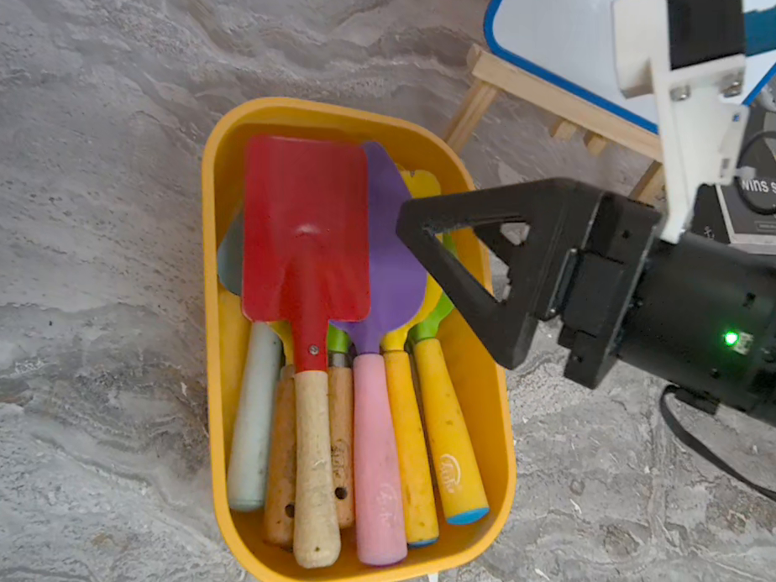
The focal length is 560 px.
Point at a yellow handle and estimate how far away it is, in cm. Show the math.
Position in the image: (465, 506)
Edges: (420, 341), (469, 522)
Size in the image = √((469 - 420)² + (522 - 341)²) = 188 px
Real size ≈ 10.0 cm
Distance from the camera = focal length × real size / size in the image = 560 × 10.0 / 188 = 29.8 cm
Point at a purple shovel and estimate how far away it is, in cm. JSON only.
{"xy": [398, 275], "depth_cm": 31.2}
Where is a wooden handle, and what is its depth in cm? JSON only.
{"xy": [314, 474], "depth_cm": 28.1}
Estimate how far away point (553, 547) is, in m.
0.40
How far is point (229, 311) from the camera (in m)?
0.33
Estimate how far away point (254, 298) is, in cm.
28.8
